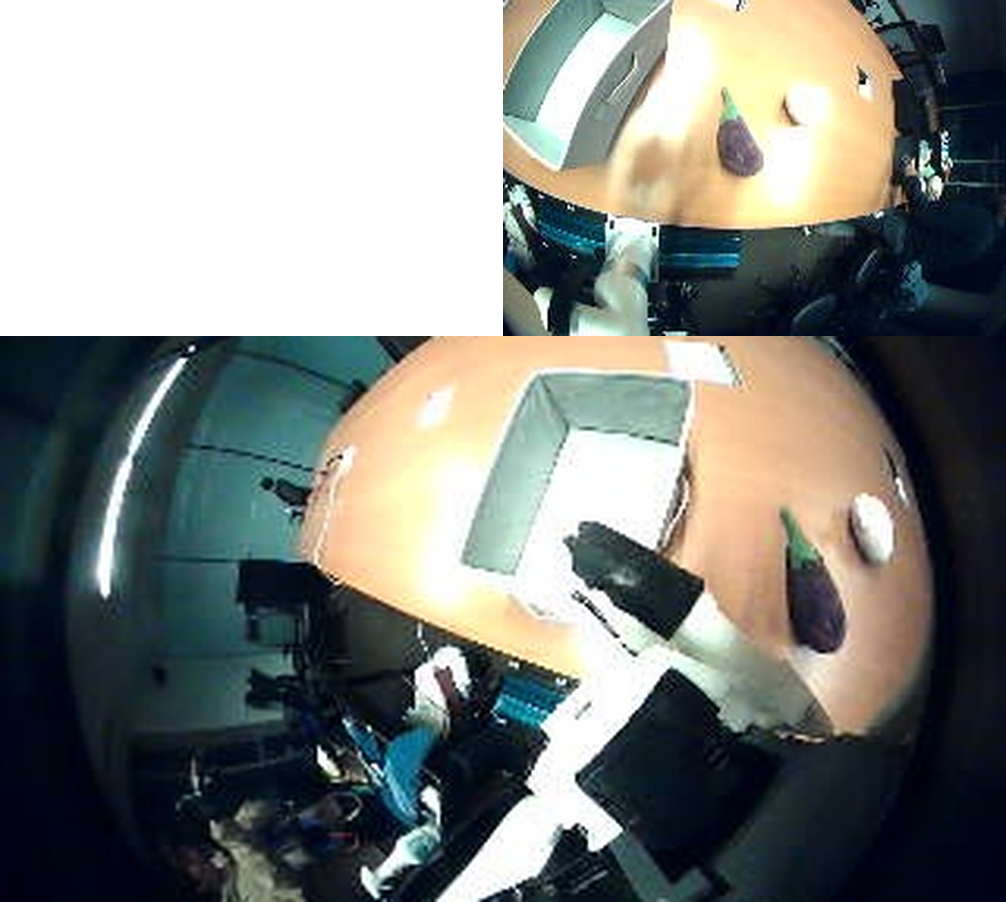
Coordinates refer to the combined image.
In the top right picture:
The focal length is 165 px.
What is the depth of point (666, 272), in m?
0.350
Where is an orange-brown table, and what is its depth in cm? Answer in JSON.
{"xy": [746, 49], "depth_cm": 43.1}
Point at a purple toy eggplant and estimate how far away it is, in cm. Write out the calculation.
Pixel: (739, 141)
Edges: (717, 143), (747, 127)
Size in the image = sqrt((747 - 717)^2 + (143 - 127)^2) = 34 px
Physical size ≈ 7.2 cm
Distance from the camera = focal length * physical size / size in the image = 165 * 7.2 / 34 = 34.9 cm
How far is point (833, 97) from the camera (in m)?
0.606
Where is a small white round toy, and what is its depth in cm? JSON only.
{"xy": [806, 103], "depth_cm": 45.7}
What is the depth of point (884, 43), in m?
2.289
